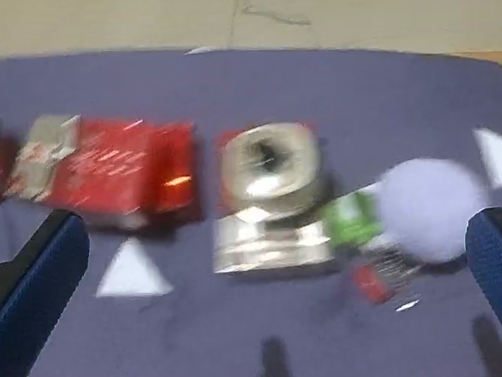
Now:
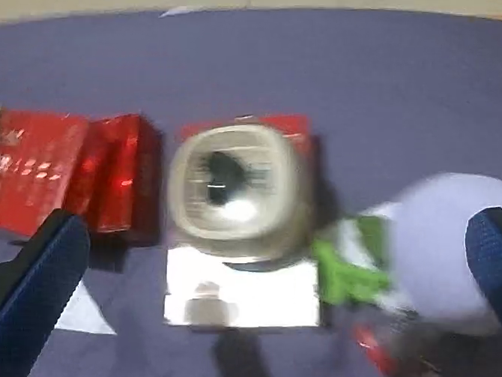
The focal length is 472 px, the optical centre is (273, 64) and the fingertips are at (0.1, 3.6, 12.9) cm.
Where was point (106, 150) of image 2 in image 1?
[163, 151]
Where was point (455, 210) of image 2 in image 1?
[427, 177]
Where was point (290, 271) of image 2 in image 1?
[308, 227]
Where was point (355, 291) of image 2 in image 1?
[355, 237]
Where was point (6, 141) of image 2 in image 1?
[85, 143]
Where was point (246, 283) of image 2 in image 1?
[276, 237]
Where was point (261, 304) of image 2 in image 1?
[287, 251]
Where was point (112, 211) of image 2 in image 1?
[172, 195]
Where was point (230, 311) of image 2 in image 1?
[264, 257]
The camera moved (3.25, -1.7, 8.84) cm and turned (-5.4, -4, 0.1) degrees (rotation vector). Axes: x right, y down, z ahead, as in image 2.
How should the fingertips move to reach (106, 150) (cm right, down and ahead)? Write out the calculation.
Same point in image 1: (163, 151)
Lens distortion: noticeable, but triangulation still works here
Corrected for the turn = (163, 151) rotated by (5.4, 4, -0.1) degrees = (199, 105)
Parallax in x = 199 - 106 = 93 px
Pixels from centre = 199 - 273 = -74 px
Depth = (focal length * move right - pixels from centre * move ahead) / parallax = (472 * 3.25 - (-74) * 8.84) / 93 = (1534 - (-654.16)) / 93 = 2188.16 / 93 = 23.5 cm
Right of the camera ≈ -8.8 cm
Down from the camera ≈ 4.5 cm
Offset = (right, down, depth) - fingertips = (-8.8, 4.5, 23.5) - (0.1, 3.6, 12.9) = (-8.9, 0.9, 10.6) cm
Between the fingers? no
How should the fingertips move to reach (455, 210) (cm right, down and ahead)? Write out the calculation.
Same point in image 1: (427, 177)
Lens distortion: noticeable, but triangulation still works here
Corrected for the turn = (427, 177) rotated by (5.4, 4, -0.1) degrees = (461, 133)
Parallax in y = 133 - 210 = -77 px
Pixels from centre = 133 - 64 = 69 px
Depth = (focal length * move down - pixels from centre * move ahead) / parallax = (472 * (-1.7) - 69 * 8.84) / (-77) = (-802.4 - 609.96) / (-77) = -1412.36 / (-77) = 18.3 cm
Right of the camera ≈ 7.7 cm
Down from the camera ≈ 6.2 cm
Offset = (right, down, depth) - fingertips = (7.7, 6.2, 18.3) - (0.1, 3.6, 12.9) = (7.6, 2.6, 5.4) cm
Between the fingers? no
